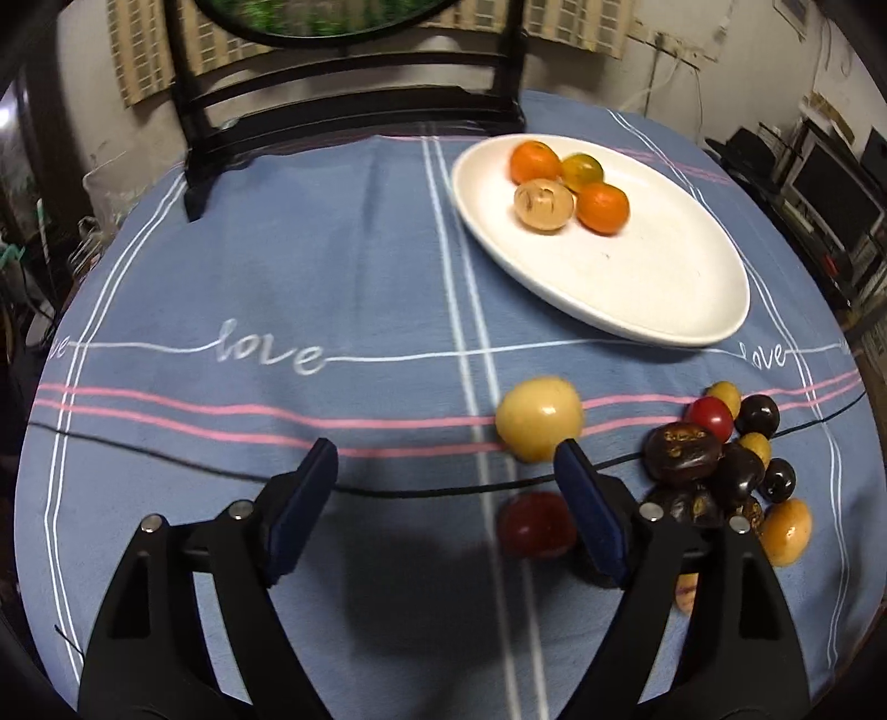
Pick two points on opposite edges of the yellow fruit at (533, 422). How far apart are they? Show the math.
Real size: about 4.0 cm
Endpoints: (505, 447), (574, 387)
Apparent size = sqrt((574 - 505)^2 + (447 - 387)^2) = 91 px
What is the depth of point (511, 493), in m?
0.144
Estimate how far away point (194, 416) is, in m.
0.145
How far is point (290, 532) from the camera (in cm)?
7.1
